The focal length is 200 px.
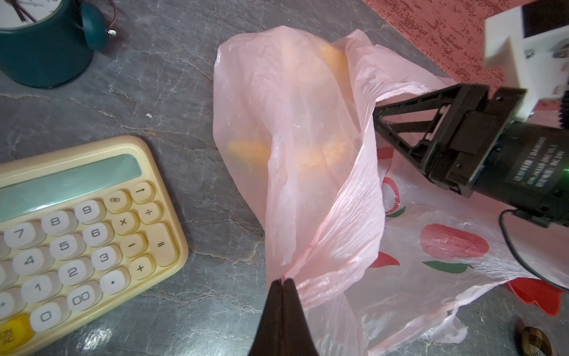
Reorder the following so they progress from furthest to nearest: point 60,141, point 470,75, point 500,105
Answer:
point 470,75 > point 60,141 > point 500,105

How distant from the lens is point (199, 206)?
0.214m

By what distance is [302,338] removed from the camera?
0.207 feet

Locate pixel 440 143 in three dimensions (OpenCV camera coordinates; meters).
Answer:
(0.120, -0.024, 0.151)

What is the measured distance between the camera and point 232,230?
22.0cm

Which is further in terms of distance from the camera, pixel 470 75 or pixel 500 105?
pixel 470 75

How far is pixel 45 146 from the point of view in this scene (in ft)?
0.588

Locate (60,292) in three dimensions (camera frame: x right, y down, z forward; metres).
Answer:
(-0.158, 0.076, 0.142)

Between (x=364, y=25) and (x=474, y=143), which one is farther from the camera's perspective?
(x=364, y=25)

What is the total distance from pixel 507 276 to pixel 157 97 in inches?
15.29

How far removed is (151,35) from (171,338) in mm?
311

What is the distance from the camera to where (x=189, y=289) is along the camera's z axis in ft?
0.625

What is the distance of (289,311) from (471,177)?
0.476 ft

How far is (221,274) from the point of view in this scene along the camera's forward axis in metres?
0.204

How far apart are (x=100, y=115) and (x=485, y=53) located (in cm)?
35.5

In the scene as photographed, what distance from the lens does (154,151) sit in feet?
0.695

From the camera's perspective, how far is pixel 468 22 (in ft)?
1.490

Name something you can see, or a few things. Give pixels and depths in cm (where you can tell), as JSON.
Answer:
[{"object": "bag", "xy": [292, 107]}, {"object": "yellow calculator", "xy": [76, 231], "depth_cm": 15.4}]
